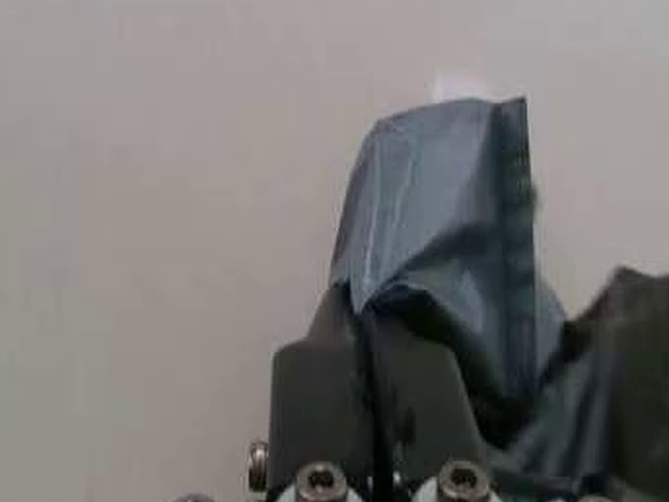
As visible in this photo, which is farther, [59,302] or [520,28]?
[520,28]

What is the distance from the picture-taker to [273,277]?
413mm

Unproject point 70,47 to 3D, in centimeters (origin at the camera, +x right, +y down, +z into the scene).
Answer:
(-15.5, -8.9, 37.0)

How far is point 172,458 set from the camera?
384 millimetres

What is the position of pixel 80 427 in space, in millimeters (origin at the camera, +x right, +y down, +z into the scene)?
(-153, 79, 364)

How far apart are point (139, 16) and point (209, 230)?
0.10 m

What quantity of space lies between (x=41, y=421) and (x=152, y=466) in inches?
2.71

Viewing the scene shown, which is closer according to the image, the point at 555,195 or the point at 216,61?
the point at 216,61

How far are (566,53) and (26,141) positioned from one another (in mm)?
392

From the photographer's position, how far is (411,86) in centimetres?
45.5

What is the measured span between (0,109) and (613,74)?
44.7cm

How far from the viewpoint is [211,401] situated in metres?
0.40

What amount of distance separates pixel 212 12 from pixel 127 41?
0.06 m

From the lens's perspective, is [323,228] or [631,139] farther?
[631,139]

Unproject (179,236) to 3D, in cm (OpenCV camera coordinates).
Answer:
(-9.7, -0.6, 39.1)

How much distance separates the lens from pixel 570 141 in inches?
19.96

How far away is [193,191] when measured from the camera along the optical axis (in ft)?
1.30

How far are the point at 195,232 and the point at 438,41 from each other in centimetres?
20.3

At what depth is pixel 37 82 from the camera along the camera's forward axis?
362mm

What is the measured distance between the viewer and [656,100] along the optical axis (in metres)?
0.54

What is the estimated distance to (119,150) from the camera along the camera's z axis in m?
0.38
